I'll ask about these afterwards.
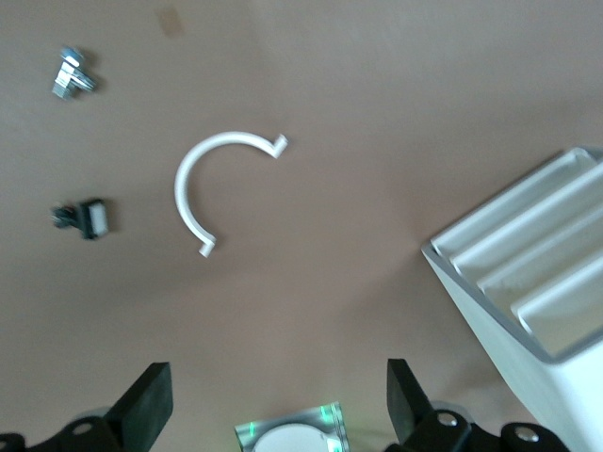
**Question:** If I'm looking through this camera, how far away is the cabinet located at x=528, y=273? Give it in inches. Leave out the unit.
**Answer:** 16.3

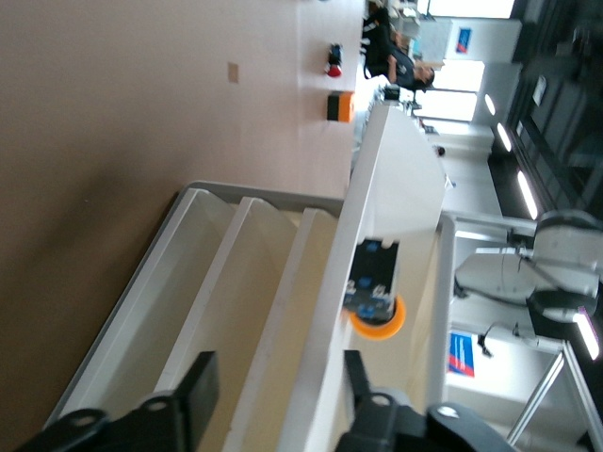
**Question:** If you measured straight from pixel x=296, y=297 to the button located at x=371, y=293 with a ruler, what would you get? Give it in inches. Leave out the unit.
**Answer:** 4.4

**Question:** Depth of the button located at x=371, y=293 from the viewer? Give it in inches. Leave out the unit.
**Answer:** 8.8

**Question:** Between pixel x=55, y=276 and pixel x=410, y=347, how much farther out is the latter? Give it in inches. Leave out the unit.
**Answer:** 3.2

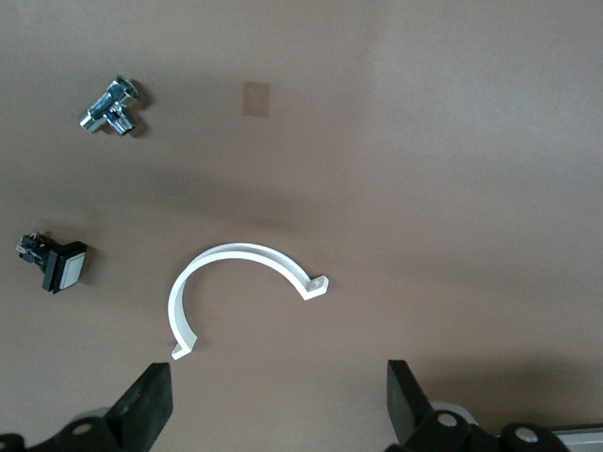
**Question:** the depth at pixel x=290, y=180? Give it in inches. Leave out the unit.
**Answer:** 14.0

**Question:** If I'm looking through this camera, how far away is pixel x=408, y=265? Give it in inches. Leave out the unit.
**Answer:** 15.0

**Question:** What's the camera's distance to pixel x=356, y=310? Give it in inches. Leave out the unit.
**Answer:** 15.9

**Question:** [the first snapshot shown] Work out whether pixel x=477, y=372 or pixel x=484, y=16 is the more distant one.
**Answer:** pixel x=477, y=372

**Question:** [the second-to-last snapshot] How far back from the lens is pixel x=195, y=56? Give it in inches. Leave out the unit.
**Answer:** 15.6

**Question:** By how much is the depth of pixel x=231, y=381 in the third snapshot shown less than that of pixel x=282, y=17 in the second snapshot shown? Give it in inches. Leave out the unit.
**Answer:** 6.6

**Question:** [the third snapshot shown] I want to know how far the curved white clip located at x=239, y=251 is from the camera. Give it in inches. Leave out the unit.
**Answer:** 14.6

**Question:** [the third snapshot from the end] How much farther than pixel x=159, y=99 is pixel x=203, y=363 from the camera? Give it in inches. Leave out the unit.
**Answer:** 5.3

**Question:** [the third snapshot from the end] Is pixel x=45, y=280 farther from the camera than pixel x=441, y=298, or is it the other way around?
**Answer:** pixel x=441, y=298

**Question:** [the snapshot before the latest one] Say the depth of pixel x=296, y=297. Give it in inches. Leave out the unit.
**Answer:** 12.7

